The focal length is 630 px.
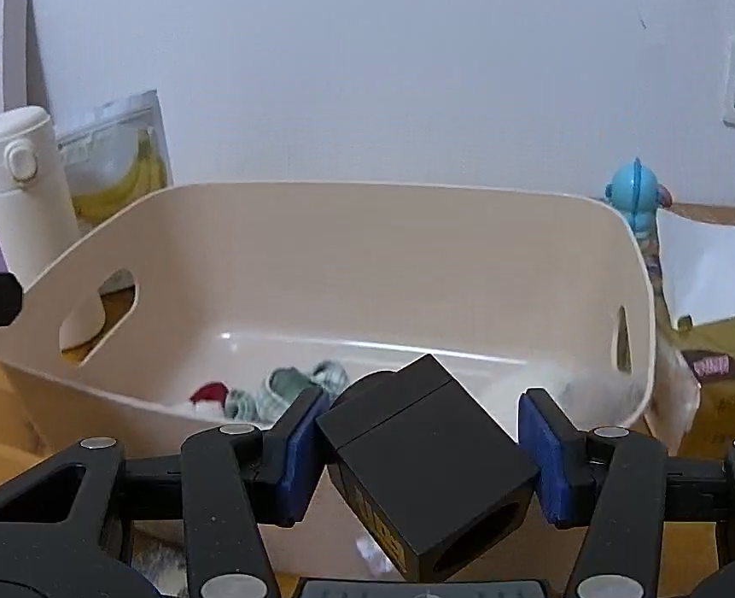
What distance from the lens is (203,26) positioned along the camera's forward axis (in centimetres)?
62.3

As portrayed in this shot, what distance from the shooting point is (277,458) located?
0.105m

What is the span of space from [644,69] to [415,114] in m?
0.233

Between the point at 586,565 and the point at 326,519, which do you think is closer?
the point at 586,565

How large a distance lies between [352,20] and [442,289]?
332 millimetres

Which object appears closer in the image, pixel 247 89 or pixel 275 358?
pixel 275 358

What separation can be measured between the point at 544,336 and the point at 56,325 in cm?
28.7

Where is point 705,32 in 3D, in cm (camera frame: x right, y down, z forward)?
(31.4, -24.9, 50.1)

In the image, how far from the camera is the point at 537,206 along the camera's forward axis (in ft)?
1.151

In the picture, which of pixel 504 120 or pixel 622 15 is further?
pixel 504 120

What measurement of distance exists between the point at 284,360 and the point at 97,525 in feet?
1.174

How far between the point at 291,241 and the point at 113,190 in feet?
0.653

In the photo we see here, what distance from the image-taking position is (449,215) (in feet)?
1.218

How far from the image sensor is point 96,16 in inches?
25.38

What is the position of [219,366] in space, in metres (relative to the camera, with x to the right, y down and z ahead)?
(-0.102, 0.047, 0.433)

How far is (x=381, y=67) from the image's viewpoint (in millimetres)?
603

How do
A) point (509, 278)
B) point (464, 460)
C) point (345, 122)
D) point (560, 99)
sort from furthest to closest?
point (345, 122)
point (560, 99)
point (509, 278)
point (464, 460)

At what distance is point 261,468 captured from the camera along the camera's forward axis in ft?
0.338

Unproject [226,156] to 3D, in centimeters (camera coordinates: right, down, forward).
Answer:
(-16.1, -15.9, 70.1)

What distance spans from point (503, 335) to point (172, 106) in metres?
0.485

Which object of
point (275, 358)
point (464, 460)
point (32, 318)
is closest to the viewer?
point (464, 460)

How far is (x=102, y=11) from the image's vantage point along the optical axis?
64.0cm

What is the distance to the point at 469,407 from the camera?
0.123 metres
